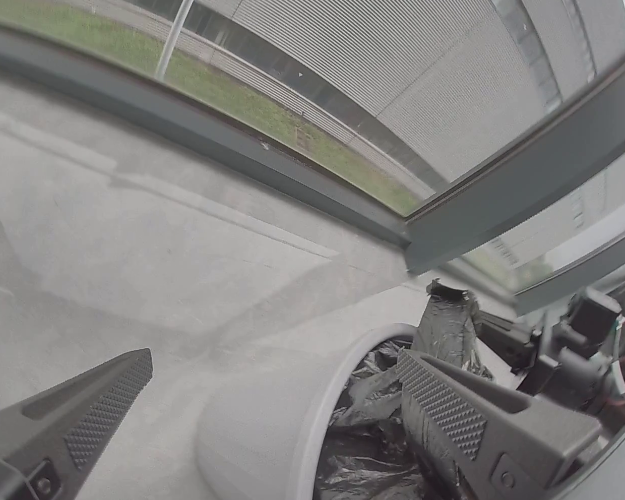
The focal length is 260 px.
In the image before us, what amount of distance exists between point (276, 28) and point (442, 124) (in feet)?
1.357

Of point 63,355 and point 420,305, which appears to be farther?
point 420,305

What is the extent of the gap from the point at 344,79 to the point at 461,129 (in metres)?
0.316

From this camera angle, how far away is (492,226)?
0.604 meters

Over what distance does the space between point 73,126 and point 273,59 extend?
0.371m

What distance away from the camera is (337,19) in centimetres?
33.9

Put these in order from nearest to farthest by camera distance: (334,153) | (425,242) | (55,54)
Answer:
(55,54) → (334,153) → (425,242)

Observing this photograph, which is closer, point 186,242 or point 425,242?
point 186,242

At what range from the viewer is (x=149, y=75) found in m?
0.366

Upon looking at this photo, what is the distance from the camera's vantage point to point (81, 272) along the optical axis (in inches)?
9.80

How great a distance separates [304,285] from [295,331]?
92 mm

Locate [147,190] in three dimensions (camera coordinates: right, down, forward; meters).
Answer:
(-0.258, -0.092, 0.353)

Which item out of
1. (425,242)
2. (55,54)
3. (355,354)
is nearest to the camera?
(355,354)

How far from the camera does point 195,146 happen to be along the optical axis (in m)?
0.433

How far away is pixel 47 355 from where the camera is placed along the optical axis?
189 millimetres

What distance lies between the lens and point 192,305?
33.7 centimetres

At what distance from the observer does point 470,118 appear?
1.707 feet

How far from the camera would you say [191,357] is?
0.307 meters

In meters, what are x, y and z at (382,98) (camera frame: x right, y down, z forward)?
(0.150, -0.301, 0.476)

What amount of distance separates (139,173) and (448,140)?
667 millimetres

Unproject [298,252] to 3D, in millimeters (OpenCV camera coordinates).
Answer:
(-28, 6, 520)

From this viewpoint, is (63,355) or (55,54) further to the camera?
(55,54)

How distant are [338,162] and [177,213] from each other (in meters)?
0.396
